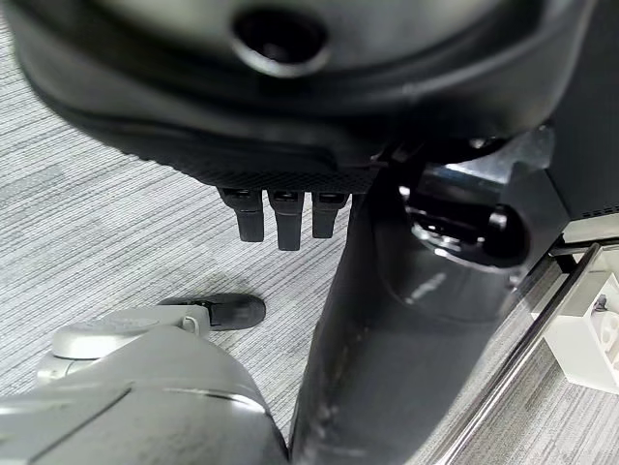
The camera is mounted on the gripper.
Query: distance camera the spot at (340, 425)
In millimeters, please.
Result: 78 mm
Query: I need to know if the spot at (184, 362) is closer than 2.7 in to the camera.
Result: no
